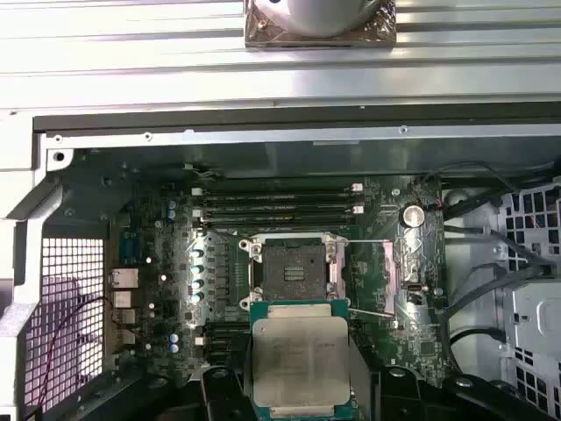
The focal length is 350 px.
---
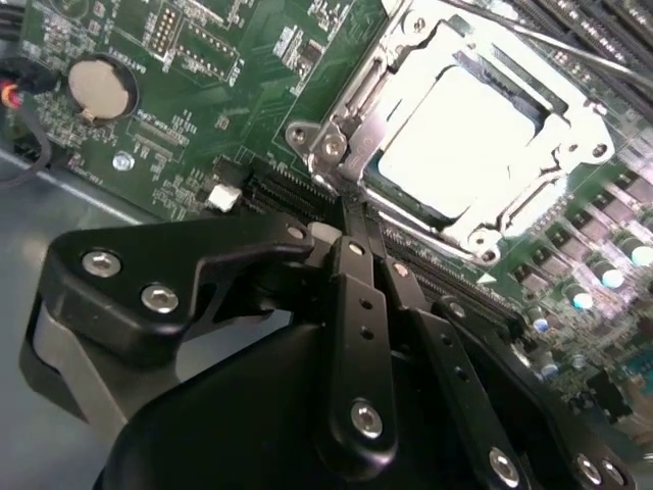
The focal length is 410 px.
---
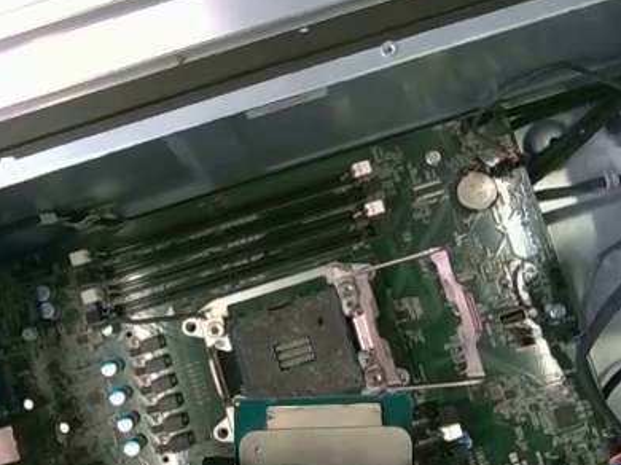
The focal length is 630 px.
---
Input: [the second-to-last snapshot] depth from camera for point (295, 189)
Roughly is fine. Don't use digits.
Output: Sixteen centimetres
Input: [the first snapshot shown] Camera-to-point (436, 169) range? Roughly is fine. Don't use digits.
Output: Thirty-one centimetres
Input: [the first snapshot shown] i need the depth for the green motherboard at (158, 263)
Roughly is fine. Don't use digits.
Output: Thirty-three centimetres
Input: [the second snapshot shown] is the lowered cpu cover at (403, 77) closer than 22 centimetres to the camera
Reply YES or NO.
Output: YES
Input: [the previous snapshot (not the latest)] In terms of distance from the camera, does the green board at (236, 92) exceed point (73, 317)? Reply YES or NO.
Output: YES
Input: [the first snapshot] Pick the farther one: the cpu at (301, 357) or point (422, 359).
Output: Point (422, 359)
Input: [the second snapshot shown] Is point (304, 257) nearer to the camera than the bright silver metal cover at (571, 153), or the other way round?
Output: Point (304, 257)
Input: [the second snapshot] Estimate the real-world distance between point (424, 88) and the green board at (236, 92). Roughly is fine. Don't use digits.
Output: Six centimetres
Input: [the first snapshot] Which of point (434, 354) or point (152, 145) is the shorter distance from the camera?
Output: Point (152, 145)
